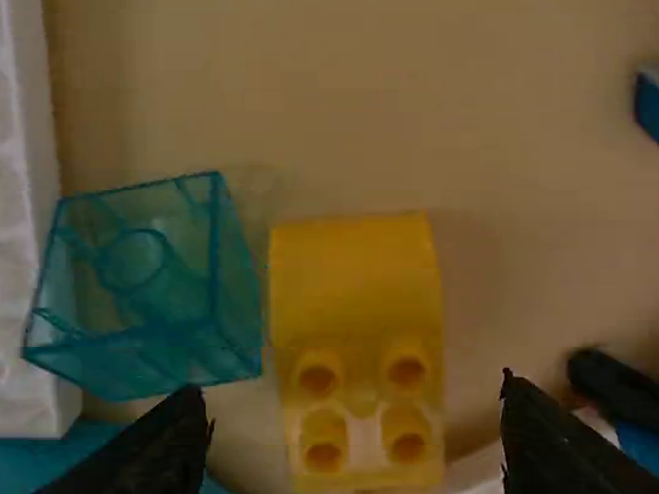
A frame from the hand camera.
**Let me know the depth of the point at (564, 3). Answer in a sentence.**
The point at (564, 3) lies at roughly 90 millimeters from the camera.

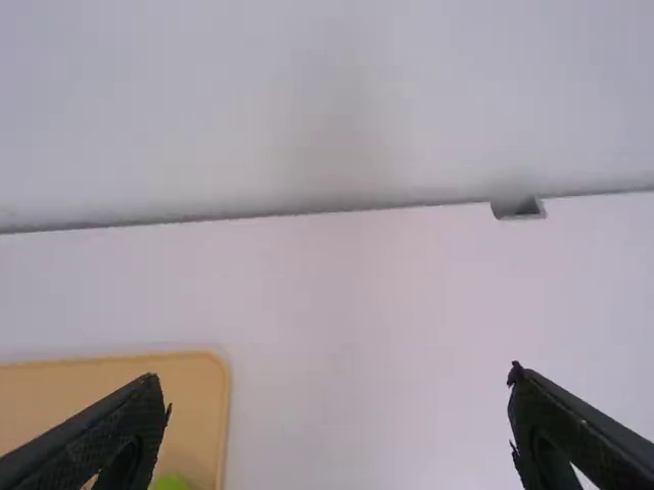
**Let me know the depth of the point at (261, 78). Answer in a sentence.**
The point at (261, 78) lies at roughly 385 millimeters from the camera.

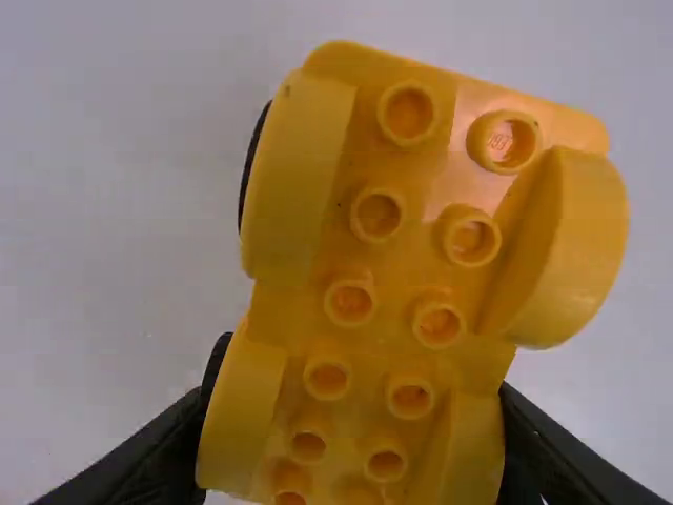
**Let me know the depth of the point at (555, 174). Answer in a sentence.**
The point at (555, 174) lies at roughly 62 millimeters from the camera.

